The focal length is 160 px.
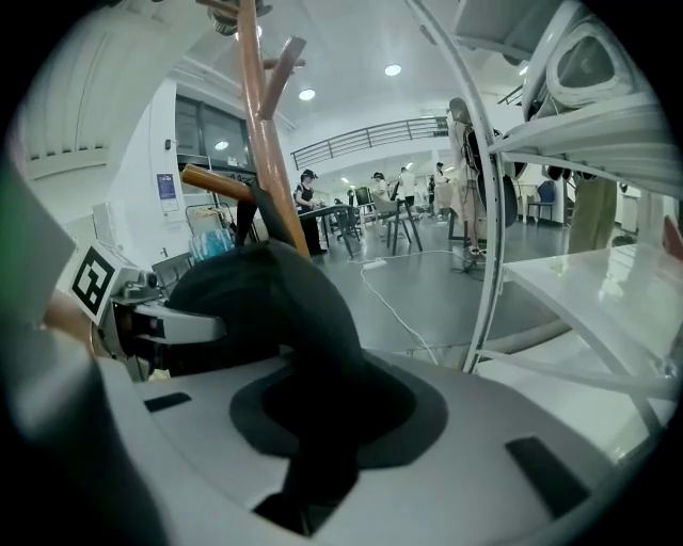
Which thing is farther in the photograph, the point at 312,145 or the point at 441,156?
the point at 312,145

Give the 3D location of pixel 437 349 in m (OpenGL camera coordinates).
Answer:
(0.412, -0.342, -0.593)

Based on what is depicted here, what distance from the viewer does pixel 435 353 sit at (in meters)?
0.580

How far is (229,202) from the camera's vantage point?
3110mm

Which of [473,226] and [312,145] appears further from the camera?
[312,145]

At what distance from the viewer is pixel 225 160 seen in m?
2.942

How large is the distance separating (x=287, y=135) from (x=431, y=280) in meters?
6.567

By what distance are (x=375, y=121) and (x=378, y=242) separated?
15.471 ft

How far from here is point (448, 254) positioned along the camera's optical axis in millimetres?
1489

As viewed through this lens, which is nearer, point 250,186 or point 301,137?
point 250,186

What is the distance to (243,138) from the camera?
351.8cm

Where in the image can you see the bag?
(267, 299)

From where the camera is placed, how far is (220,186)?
11.5 cm

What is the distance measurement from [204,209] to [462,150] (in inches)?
155.34

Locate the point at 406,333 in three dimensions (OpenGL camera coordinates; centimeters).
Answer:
(31.8, -31.1, -73.0)

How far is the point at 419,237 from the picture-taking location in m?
2.340

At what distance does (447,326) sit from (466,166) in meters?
1.233

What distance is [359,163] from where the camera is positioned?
4.778 m
